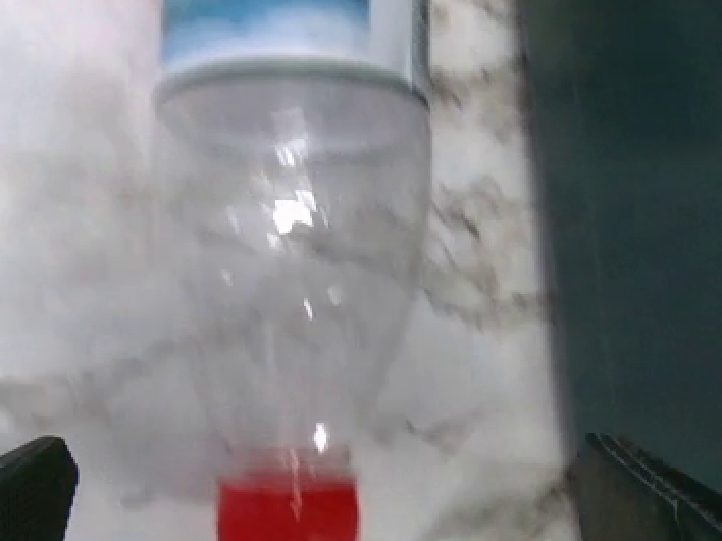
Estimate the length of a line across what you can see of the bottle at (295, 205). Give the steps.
True size ~ 5.9 cm
Opposite edges: (166, 205), (427, 205)
Apparent size = 427 - 166 = 261 px
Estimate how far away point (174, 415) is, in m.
0.22
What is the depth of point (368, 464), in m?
0.24
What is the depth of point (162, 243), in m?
0.22
